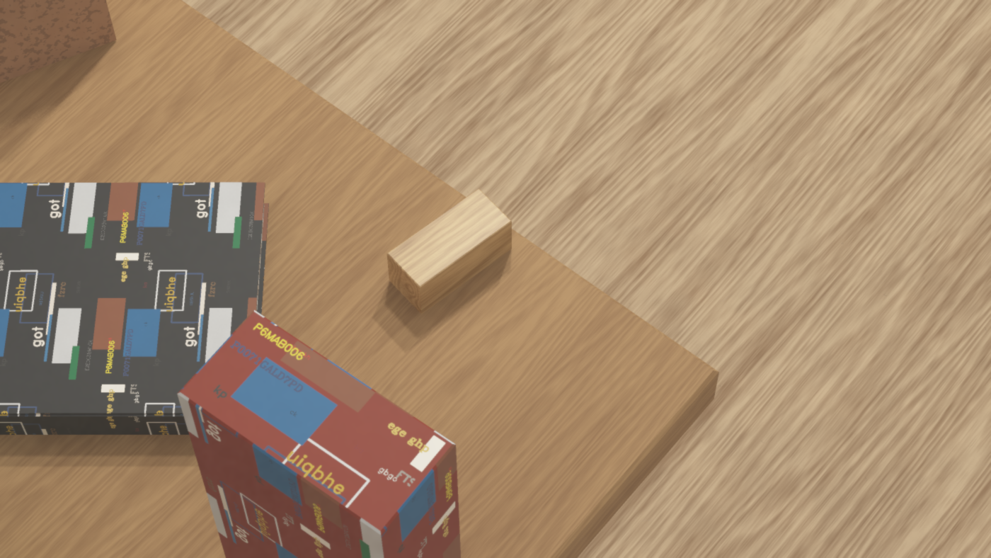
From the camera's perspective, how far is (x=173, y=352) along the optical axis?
0.89 metres

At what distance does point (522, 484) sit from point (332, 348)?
10.7 centimetres

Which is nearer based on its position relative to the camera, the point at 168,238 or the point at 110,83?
the point at 168,238

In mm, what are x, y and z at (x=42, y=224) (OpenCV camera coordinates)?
(-204, -24, 919)

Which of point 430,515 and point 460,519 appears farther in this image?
point 460,519

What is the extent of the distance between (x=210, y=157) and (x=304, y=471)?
0.31m

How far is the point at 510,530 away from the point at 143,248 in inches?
8.22

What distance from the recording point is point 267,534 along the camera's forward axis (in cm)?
76.1

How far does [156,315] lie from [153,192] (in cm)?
6.4

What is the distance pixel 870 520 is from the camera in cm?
172.9

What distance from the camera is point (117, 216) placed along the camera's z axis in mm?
921

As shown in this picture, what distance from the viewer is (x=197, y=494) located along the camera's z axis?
0.87 metres

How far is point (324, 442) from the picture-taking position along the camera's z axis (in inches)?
27.21

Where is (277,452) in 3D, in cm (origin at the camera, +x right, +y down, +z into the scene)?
(-7.3, 5.9, 68.9)

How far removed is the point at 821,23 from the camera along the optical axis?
2.00 m

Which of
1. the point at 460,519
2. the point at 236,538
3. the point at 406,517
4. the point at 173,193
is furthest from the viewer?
the point at 173,193

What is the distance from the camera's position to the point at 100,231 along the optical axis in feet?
3.01

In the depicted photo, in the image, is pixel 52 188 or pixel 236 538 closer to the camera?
pixel 236 538

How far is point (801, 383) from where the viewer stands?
1.80 m

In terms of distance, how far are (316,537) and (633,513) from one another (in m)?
1.03

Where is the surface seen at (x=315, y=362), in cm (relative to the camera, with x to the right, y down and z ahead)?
(-6.2, 2.9, 70.7)

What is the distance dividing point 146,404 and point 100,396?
2.1 centimetres

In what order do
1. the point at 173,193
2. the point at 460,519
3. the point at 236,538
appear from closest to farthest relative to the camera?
1. the point at 236,538
2. the point at 460,519
3. the point at 173,193
